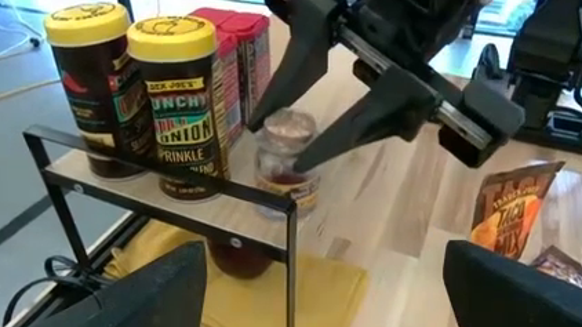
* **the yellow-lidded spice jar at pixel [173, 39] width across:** 4.3cm
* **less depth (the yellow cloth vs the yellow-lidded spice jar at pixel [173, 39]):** the yellow-lidded spice jar
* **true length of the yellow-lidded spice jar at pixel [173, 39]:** 9.1cm
